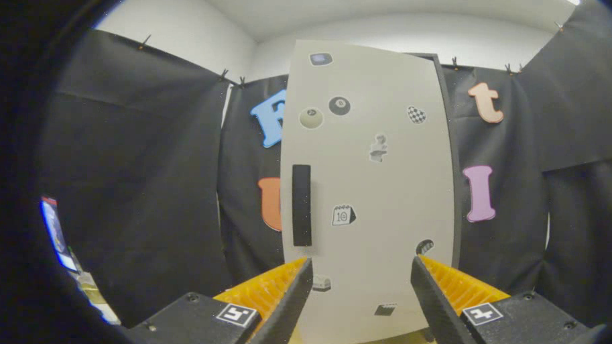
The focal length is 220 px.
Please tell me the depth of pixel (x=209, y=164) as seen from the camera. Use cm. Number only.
112.7
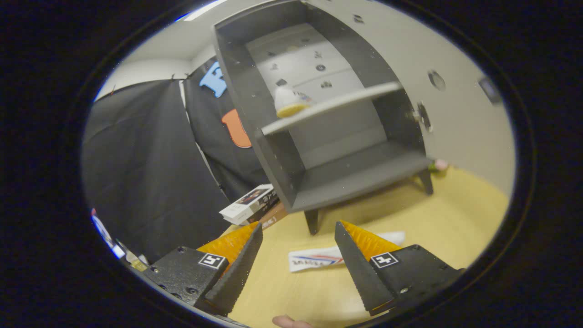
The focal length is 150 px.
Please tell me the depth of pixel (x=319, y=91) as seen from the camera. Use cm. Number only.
47.6
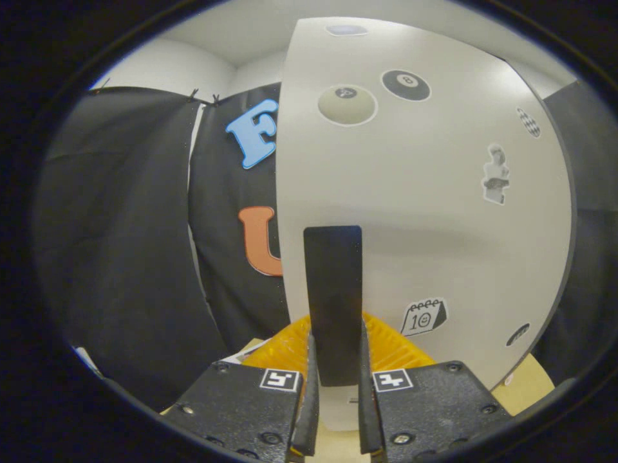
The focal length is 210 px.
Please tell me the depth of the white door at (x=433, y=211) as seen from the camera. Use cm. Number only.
14.5
